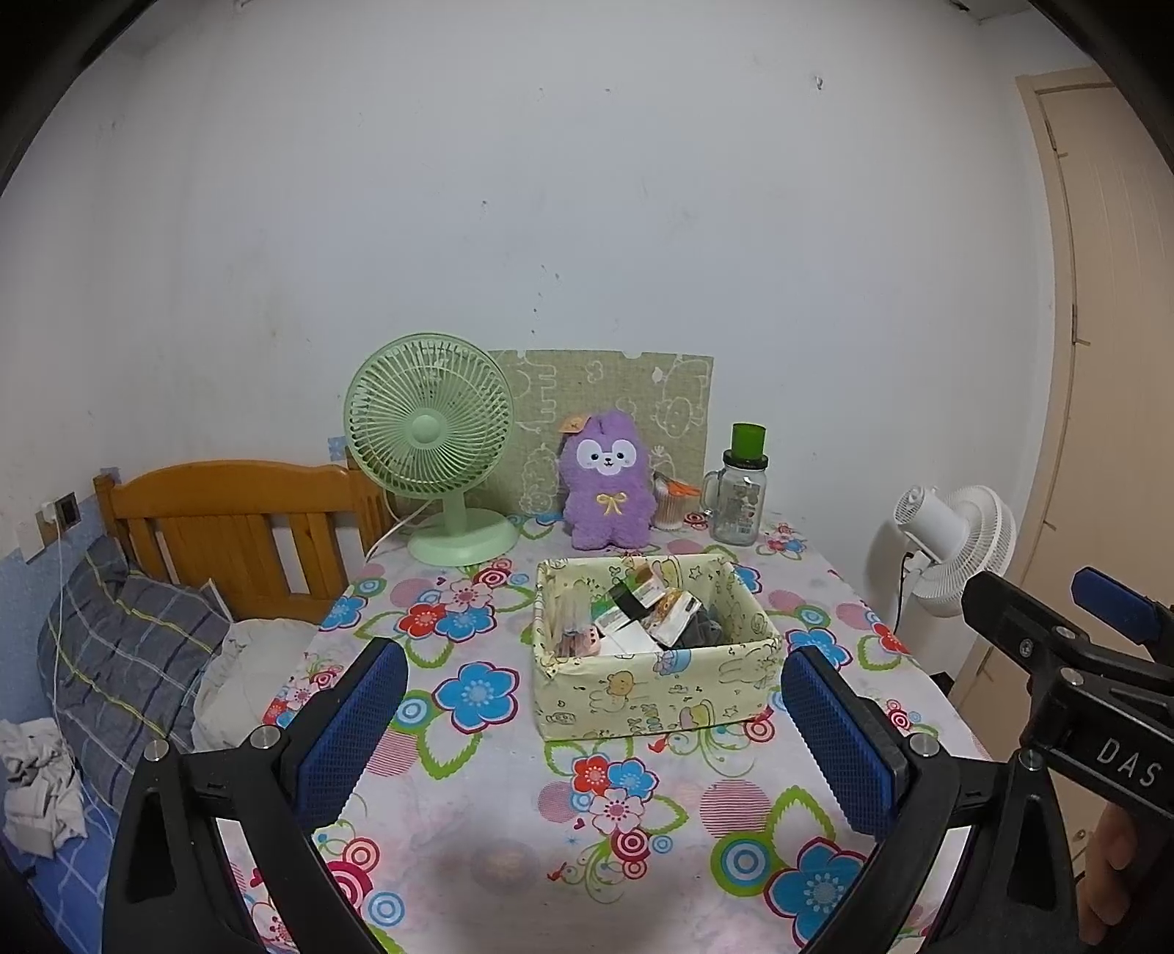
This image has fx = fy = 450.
If the box drawn around the purple plush is expanded until it covers the white fan at pixel (963, 531) too, which vertical edge of the box stays where it was, the left or right one?
A: right
B: left
=> B
If this photo is mirrored horizontally, which side of the white fan at pixel (963, 531) will the purple plush be on, left or right?
A: left
B: right
=> B
